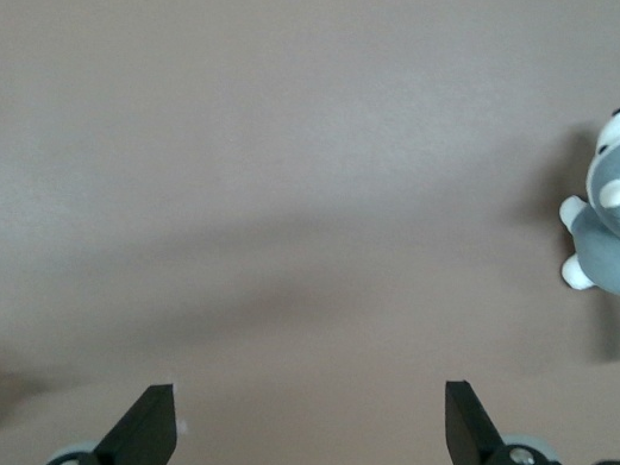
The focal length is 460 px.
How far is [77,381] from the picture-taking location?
59.8cm

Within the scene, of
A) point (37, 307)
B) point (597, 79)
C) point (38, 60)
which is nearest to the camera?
point (597, 79)

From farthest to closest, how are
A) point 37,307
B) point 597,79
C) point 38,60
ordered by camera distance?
point 37,307
point 38,60
point 597,79

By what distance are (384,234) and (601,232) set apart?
0.232m

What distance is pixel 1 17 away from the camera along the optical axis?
546mm

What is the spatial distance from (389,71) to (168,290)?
372 mm

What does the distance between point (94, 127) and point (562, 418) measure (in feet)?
2.217

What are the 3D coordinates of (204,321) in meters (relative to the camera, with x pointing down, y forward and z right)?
(0.110, 0.577, -0.129)

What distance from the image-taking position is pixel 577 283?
52.2cm

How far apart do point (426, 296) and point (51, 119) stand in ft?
1.619

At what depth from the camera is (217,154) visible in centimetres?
54.9

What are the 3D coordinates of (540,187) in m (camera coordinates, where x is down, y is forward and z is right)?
(-0.054, 0.528, 0.275)

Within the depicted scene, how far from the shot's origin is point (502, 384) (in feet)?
1.848

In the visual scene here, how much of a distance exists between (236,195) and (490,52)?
1.118ft

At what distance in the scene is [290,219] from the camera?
1.817ft

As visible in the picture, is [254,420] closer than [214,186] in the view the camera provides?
No

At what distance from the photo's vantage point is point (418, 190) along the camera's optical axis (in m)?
0.539

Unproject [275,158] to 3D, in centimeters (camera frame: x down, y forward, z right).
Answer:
(-8.7, 54.6, -4.0)

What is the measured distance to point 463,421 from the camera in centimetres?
12.3

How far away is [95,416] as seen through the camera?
23.73 inches

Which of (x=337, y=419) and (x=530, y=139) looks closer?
(x=530, y=139)

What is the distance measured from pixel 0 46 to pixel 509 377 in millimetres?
726

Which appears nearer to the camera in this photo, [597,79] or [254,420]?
[597,79]
